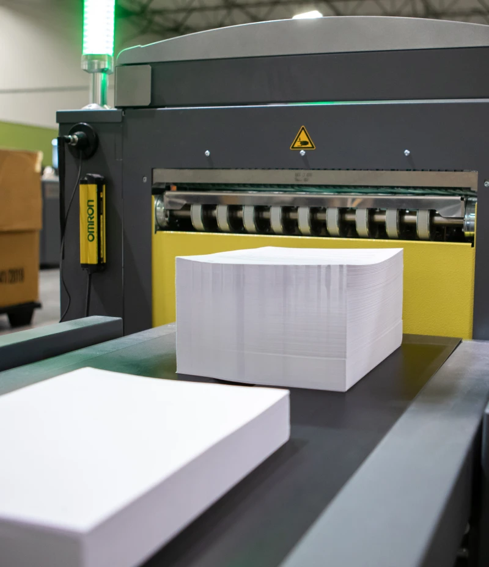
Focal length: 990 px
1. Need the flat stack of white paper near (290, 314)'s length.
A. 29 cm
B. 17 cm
A.
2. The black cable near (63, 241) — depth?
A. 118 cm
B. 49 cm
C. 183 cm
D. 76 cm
C.
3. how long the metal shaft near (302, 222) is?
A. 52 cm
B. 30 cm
A.
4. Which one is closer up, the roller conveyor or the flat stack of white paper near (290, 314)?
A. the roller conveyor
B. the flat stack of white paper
B.
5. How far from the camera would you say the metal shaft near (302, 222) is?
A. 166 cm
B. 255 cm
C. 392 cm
A.
